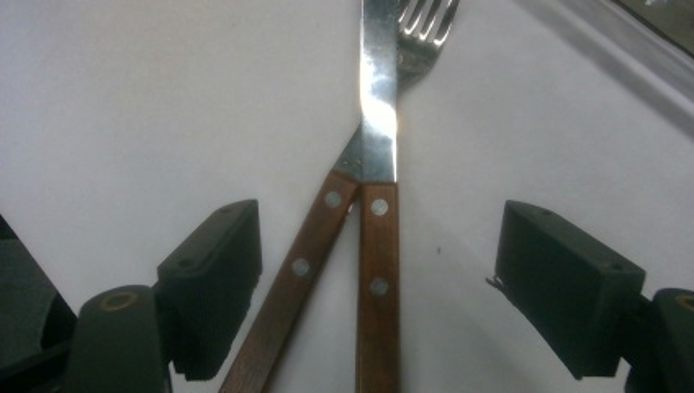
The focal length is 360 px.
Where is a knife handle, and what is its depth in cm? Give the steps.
Pixel: (378, 275)
Edge pixels: (359, 288), (398, 288)
Size in the image = 398 - 359 = 39 px
Physical size ≈ 1.4 cm
Depth = focal length * physical size / size in the image = 360 * 1.4 / 39 = 12.9 cm
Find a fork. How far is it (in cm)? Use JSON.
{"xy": [424, 20], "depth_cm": 14.8}
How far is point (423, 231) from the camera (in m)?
0.138
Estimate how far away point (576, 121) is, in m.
0.138
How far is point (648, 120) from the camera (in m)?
0.135
